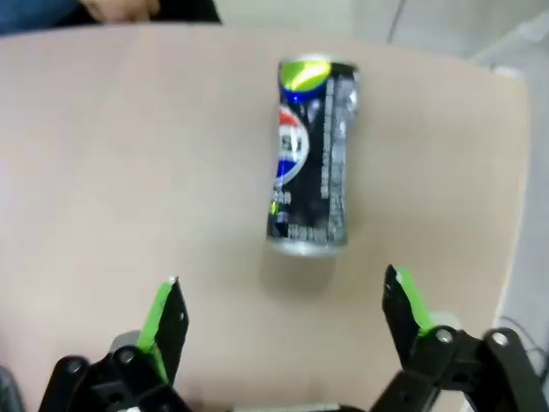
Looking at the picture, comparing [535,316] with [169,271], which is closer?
[169,271]

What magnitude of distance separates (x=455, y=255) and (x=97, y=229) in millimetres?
275

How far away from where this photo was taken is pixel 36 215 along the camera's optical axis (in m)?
0.276

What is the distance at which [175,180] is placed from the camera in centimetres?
26.3

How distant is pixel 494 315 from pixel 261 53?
10.67 inches

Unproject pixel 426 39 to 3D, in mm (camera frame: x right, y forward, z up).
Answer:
(503, 1060, 546)

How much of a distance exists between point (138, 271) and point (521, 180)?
1.002 feet

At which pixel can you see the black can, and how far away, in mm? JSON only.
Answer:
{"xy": [311, 155], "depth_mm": 211}

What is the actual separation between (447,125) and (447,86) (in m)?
0.029

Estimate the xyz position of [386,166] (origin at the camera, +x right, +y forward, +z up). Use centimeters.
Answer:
(7.8, 24.9, 2.7)

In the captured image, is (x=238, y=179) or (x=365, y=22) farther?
(x=365, y=22)

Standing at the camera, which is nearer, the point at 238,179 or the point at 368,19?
the point at 238,179

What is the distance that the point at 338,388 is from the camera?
264mm

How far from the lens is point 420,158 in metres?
0.247

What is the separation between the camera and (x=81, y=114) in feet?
0.875

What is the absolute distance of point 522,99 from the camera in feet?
0.775

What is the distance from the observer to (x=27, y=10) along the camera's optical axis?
1.046 ft

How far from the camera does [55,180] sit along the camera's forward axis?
272 millimetres
